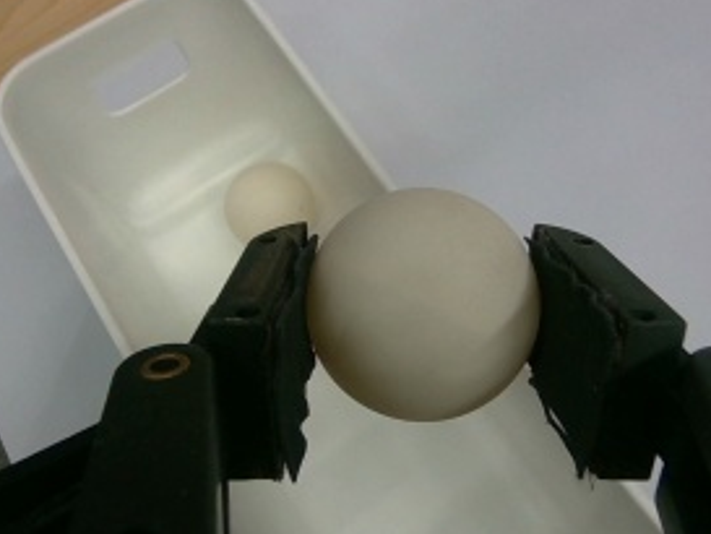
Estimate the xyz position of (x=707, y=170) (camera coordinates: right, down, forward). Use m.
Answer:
(0.169, -0.046, 0.266)

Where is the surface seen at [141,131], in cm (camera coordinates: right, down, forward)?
(-9.5, -6.1, 25.3)

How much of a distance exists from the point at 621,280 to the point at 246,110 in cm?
22.7

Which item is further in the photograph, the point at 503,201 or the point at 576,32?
the point at 576,32

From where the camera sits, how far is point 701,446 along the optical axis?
6.3 cm

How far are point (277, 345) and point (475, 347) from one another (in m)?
0.030

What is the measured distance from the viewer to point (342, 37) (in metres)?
0.308

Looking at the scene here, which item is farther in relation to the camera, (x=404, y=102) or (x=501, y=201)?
(x=404, y=102)

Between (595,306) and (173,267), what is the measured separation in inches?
9.03

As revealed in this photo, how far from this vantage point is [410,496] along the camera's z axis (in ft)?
0.767

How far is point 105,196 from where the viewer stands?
25.6cm

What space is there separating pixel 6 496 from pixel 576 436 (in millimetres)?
73

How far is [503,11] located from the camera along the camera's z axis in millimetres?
304

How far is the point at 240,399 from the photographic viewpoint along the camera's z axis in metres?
0.078

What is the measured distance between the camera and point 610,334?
73mm

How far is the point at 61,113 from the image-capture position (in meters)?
0.220

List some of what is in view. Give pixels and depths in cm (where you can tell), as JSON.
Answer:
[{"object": "long white bin", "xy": [50, 188], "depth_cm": 19.8}, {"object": "cream ball", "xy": [423, 303]}]

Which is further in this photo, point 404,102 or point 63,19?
point 63,19
